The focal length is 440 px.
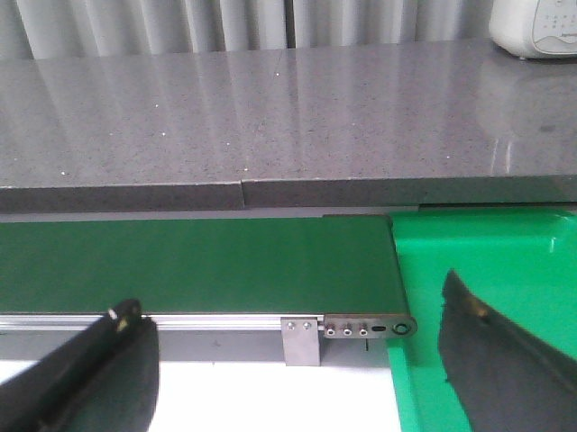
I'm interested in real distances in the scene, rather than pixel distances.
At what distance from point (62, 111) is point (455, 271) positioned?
2.355ft

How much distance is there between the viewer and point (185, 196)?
1.878ft

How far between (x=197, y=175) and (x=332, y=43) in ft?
2.19

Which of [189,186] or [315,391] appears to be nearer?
[315,391]

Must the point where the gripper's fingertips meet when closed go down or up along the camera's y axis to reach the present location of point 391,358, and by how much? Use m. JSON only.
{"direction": "down", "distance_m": 0.107}

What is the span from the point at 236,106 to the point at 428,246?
40.9cm

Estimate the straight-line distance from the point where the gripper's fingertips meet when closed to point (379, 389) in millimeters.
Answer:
336

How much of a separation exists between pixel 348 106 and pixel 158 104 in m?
0.34

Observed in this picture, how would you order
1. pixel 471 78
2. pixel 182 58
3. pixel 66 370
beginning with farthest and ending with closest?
pixel 182 58 → pixel 471 78 → pixel 66 370

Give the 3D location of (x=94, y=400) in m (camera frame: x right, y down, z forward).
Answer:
(-0.037, 0.037, 0.086)

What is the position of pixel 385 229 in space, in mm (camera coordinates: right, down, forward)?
(111, 27, 493)

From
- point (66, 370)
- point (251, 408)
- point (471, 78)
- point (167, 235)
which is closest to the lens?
point (66, 370)

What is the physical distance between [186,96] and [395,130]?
40.7 centimetres

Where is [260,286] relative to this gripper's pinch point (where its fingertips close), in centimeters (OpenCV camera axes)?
(-2.8, 4.8, 31.8)

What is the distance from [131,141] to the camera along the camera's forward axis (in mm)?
680

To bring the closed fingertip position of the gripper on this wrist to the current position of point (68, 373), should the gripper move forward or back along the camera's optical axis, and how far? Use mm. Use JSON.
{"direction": "back", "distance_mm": 38}

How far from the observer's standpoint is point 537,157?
55.4 cm

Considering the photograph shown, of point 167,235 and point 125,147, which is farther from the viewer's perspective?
point 125,147

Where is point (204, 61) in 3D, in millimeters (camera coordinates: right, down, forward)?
(-189, -336, 1038)

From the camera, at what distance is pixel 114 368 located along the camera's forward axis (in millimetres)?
94

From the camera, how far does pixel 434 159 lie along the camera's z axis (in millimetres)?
568

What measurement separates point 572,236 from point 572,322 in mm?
126

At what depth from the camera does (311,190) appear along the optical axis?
557 mm

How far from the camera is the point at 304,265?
0.46 metres

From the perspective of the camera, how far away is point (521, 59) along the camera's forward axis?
88.2 cm

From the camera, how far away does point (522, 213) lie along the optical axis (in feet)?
1.83

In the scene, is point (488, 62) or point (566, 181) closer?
point (566, 181)
